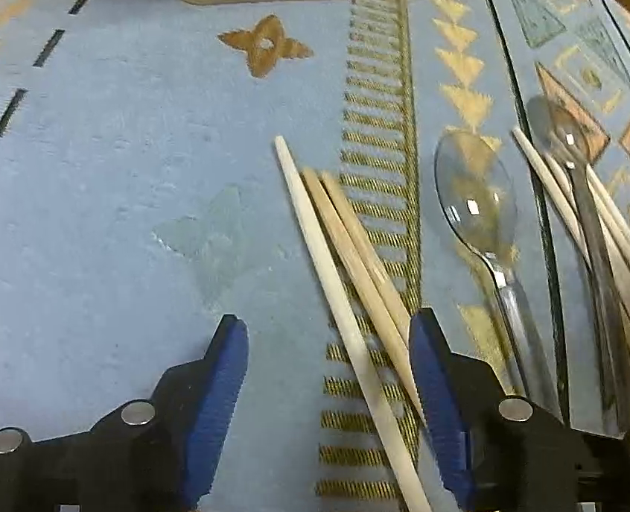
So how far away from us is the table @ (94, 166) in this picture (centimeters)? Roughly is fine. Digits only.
16
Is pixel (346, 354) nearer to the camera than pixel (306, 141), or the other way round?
pixel (346, 354)
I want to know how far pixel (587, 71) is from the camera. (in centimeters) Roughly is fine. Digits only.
24
